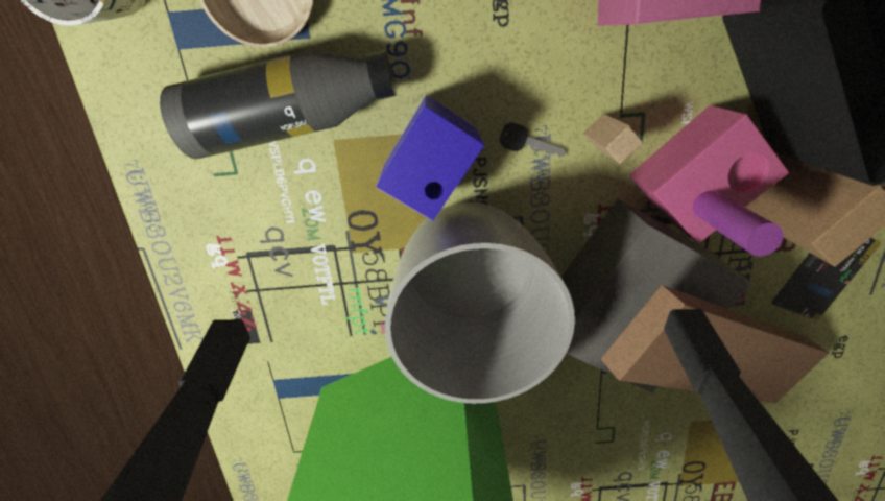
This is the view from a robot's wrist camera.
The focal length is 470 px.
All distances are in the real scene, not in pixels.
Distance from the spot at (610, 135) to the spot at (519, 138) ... 69 millimeters
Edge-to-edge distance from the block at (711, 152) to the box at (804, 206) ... 24 millimeters
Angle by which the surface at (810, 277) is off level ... 0°
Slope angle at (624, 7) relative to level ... 90°
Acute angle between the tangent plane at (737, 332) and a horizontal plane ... 22°
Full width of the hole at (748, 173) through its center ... 29 millimeters
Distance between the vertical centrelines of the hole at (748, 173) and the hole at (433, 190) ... 223 millimeters
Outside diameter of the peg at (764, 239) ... 22 millimeters
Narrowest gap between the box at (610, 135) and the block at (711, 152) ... 38 millimeters
